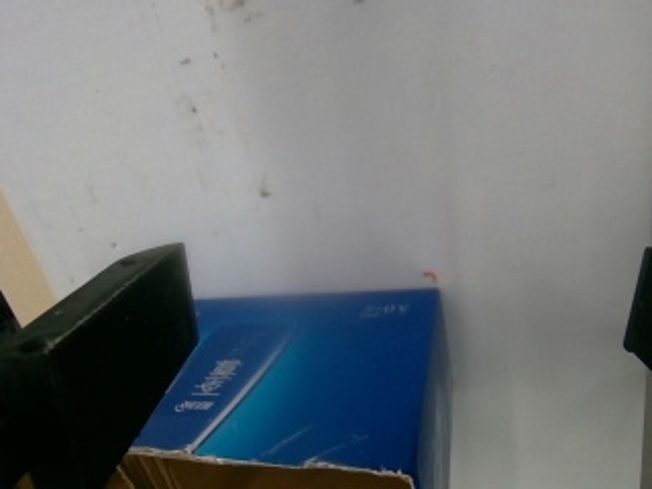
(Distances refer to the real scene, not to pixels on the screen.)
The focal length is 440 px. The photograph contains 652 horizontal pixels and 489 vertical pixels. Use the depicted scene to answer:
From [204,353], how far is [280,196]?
12.1 centimetres

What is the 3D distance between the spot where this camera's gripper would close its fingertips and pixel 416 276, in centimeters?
21.7

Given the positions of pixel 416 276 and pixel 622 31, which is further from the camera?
pixel 416 276

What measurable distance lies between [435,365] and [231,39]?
24.6 centimetres

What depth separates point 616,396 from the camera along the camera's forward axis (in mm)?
314

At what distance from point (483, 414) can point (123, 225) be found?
339 millimetres

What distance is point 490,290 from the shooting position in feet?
1.020

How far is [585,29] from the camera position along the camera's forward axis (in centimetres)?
23.4

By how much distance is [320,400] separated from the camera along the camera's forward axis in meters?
0.234

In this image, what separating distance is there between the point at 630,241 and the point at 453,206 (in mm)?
116

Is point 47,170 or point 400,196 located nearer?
point 400,196

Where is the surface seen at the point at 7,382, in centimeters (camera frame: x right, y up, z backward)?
(-4.1, -1.8, -6.1)

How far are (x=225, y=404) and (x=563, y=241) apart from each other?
23.4cm

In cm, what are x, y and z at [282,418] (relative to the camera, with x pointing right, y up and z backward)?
(-2.2, -8.8, -22.6)

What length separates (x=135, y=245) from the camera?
389 millimetres

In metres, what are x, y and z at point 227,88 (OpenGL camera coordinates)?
(-0.067, 0.107, -0.309)

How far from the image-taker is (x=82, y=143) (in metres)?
0.363

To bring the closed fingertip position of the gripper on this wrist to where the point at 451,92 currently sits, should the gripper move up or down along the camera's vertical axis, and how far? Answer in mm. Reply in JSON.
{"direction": "up", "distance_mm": 102}

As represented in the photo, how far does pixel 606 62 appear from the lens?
0.237m

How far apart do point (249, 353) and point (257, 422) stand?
6.9 cm

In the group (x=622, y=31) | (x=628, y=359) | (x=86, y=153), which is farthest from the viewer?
(x=86, y=153)

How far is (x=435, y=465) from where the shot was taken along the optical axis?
0.771 feet

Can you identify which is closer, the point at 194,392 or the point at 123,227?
the point at 194,392

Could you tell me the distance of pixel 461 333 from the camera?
33.1 centimetres

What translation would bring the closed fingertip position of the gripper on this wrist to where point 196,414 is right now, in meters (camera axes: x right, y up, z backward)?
(-0.089, -0.084, -0.131)

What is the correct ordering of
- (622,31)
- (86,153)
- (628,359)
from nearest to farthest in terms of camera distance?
(622,31), (628,359), (86,153)

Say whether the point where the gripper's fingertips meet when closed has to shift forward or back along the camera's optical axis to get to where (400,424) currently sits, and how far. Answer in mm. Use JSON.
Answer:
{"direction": "forward", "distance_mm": 93}
